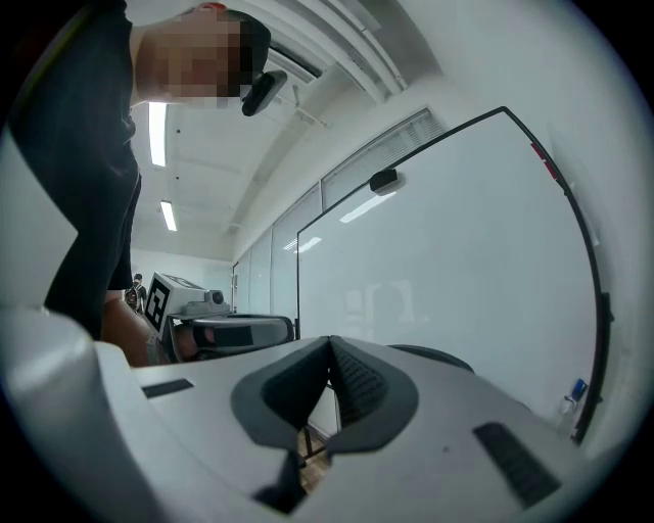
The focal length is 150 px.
**Do you see a white board anywhere? (yes/no)**
yes

